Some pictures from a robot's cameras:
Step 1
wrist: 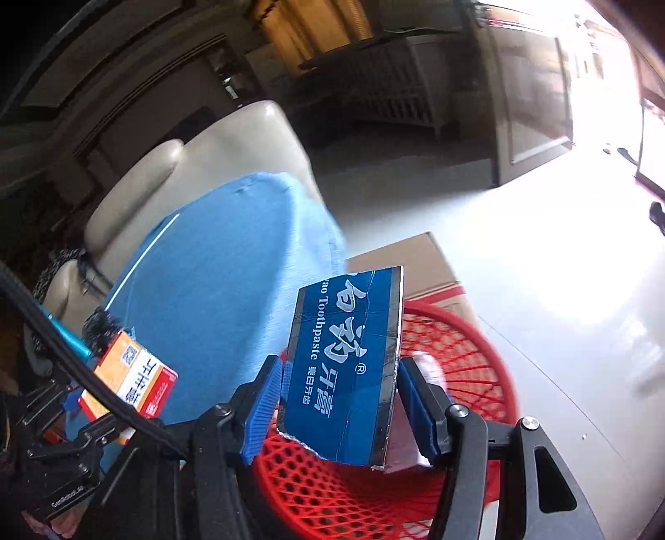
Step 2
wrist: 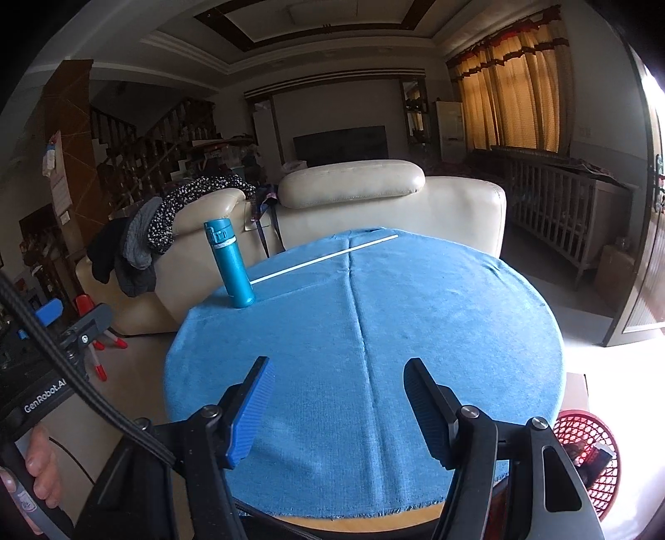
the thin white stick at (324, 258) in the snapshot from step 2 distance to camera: 78cm.
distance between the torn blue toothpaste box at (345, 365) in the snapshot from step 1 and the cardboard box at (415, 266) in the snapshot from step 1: 35cm.
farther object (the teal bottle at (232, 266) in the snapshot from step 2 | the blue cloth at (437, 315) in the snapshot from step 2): The teal bottle.
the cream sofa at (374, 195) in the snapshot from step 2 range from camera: 84cm.
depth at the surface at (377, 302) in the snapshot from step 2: 55cm.
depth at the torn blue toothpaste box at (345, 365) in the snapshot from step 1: 11cm.
